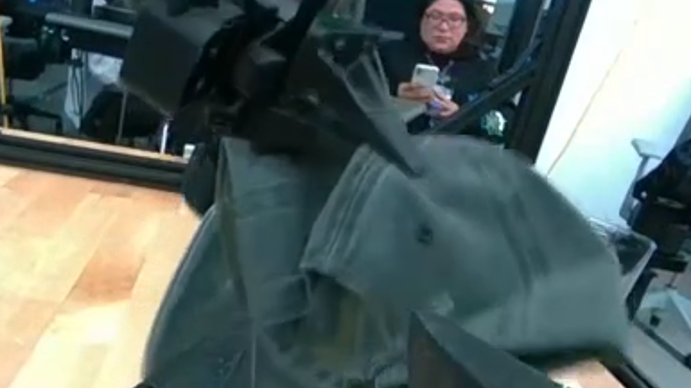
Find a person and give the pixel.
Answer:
(444,38)

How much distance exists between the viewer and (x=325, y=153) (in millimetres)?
290

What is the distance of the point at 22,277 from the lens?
457mm

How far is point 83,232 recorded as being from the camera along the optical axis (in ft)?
1.87

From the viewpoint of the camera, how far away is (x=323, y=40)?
0.901 feet

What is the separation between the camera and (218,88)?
28.7 cm

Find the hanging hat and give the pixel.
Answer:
[404,266]

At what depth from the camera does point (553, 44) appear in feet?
2.59

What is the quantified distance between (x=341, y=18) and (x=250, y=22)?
44 millimetres

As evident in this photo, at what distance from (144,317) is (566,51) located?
626 mm

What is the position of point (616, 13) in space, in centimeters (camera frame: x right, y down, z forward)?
(150.8, -101.2, 358.6)

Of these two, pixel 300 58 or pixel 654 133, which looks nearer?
pixel 300 58

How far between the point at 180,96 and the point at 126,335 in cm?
24.0

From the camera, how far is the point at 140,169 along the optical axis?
2.556ft

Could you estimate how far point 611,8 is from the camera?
3577 millimetres

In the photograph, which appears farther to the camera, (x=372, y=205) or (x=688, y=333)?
(x=688, y=333)

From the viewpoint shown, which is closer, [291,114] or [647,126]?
[291,114]

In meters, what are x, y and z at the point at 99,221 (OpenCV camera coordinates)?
(-0.270, 0.030, 0.606)

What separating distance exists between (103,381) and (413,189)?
0.825 feet
